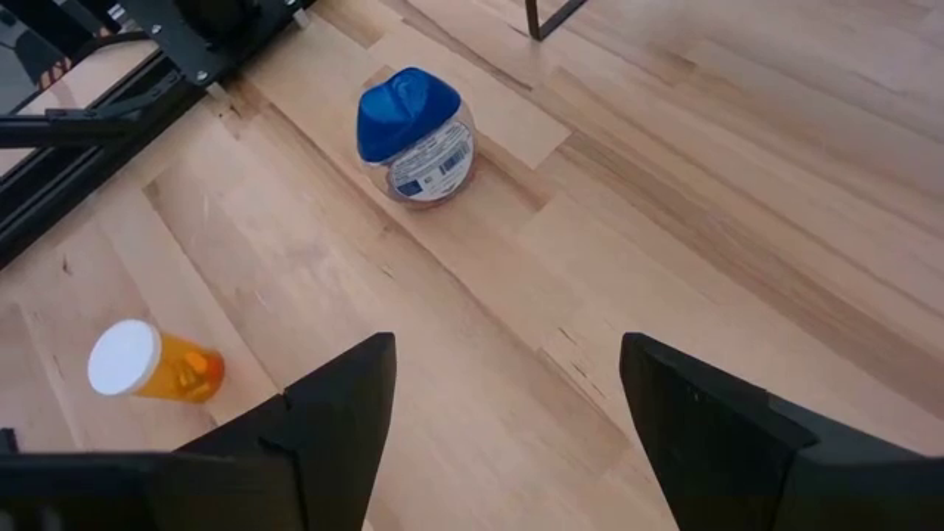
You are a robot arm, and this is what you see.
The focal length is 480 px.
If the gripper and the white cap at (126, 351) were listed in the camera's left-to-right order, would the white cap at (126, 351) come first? yes
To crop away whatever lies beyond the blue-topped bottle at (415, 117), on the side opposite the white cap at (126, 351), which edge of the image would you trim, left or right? right
